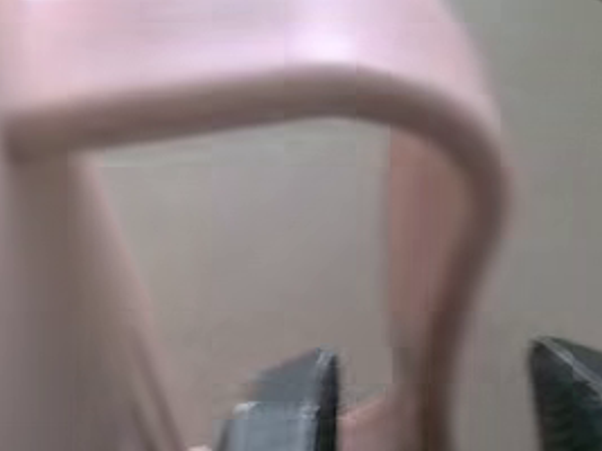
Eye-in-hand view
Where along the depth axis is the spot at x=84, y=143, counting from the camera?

Roughly 6.2 cm from the viewpoint.

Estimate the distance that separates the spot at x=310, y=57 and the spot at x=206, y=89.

Just about 0.7 cm.

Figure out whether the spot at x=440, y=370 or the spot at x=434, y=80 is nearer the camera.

The spot at x=434, y=80, I think.

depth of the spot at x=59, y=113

6.0 cm.

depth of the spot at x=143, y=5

That's 6.5 cm.

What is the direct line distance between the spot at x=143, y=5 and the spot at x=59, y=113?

approx 1.0 cm

